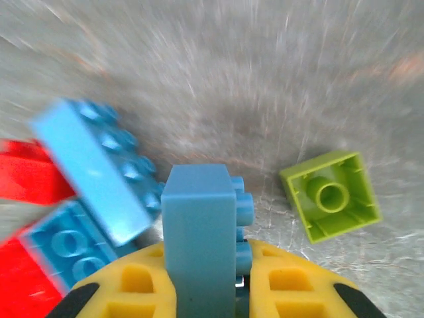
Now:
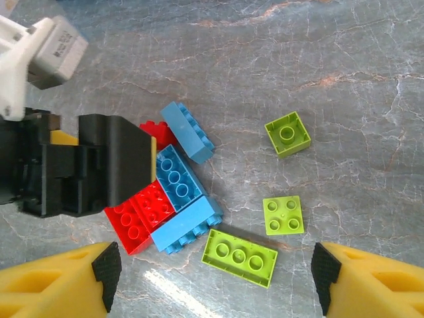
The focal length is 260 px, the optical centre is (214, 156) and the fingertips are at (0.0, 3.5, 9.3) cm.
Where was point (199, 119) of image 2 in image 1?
[136, 125]
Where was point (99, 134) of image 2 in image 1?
out of view
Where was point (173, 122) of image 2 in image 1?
[72, 160]
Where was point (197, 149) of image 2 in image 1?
[133, 231]
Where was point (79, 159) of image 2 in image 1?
out of view
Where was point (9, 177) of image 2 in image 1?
out of view
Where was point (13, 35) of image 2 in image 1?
out of view
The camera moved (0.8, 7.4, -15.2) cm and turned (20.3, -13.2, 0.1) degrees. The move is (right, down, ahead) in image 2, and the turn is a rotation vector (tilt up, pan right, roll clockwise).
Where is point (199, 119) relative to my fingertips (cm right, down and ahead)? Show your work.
In image 1: (136, 125)
Lens distortion: small
Corrected for the turn = (136, 125) rotated by (-20.3, 13.2, -0.1) degrees = (198, 218)
Shift in y = 218 − 119 = 99 px
Pixels from centre = 218 − 156 = 62 px
Depth = (focal length × move down − pixels from centre × move ahead) ÷ shift = (260 × 7.4 − 62 × (-15.2)) ÷ 99 = (1924 − (-942.4)) ÷ 99 = 2866.4 ÷ 99 = 29.0 cm
Right of the camera = (x − centre x) × depth ÷ focal length = (199 − 214) × 29.0 ÷ 260 = -1.7 cm
Down from the camera = (y − centre y) × depth ÷ focal length = (119 − 156) × 29.0 ÷ 260 = -4.1 cm
Offset = (right, down, depth) − fingertips = (-1.7, -4.1, 29.0) − (0.0, 3.5, 9.3) = (-1.7, -7.6, 19.7) cm
Would closing now pinch that exact spot? no
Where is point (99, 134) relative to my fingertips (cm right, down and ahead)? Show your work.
In image 1: out of view, so can't triangulate
Depth by eye ≈ 16.1 cm
Right of the camera = (x − centre x) × depth ÷ focal length = (99 − 214) × 16.1 ÷ 260 = -7.1 cm
Down from the camera = (y − centre y) × depth ÷ focal length = (134 − 156) × 16.1 ÷ 260 = -1.4 cm
Offset = (right, down, depth) − fingertips = (-7.1, -1.4, 16.1) − (0.0, 3.5, 9.3) = (-7.1, -4.9, 6.8) cm
Would closing now pinch that exact spot? no
